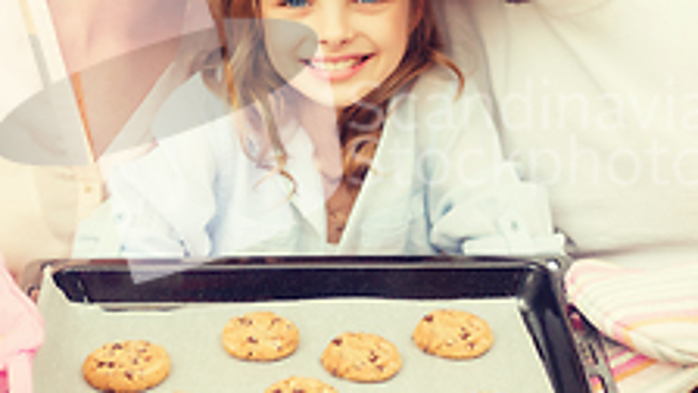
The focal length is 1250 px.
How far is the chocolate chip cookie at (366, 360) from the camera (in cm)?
111.1
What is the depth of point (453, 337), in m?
1.138
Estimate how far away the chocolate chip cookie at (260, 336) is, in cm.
112.9
